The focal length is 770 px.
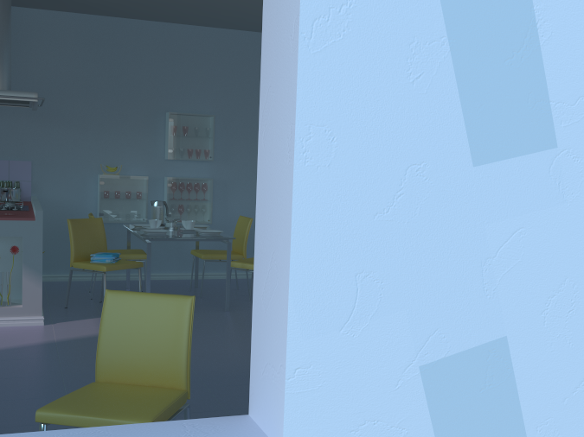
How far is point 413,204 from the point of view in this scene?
1301 millimetres

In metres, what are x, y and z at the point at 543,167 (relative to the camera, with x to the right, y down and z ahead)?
(0.46, -0.09, 1.38)

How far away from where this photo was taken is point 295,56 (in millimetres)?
1224

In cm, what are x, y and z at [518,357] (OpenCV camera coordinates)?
(42, 26, 140)

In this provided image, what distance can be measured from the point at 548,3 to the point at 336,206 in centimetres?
54

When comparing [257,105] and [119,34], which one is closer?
[119,34]

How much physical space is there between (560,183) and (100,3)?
595 cm

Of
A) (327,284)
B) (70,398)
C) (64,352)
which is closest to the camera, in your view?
(327,284)

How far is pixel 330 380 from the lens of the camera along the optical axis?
128cm

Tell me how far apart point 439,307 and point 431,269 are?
7 cm

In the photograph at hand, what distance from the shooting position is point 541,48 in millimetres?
1361

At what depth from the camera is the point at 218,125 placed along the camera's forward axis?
770 centimetres

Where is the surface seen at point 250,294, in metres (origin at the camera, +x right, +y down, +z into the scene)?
(-0.36, 0.65, 6.61)

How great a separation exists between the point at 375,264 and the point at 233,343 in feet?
12.7

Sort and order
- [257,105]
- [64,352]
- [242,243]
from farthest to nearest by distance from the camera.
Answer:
[257,105] → [242,243] → [64,352]

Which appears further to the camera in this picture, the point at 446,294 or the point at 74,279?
the point at 74,279

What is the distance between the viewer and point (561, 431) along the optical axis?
1446 millimetres

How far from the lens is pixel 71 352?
15.3ft

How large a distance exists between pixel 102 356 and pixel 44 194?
15.6 ft

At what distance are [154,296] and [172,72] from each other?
5.03 metres

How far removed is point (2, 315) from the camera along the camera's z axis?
5.30 metres

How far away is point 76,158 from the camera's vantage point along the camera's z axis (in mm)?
7277
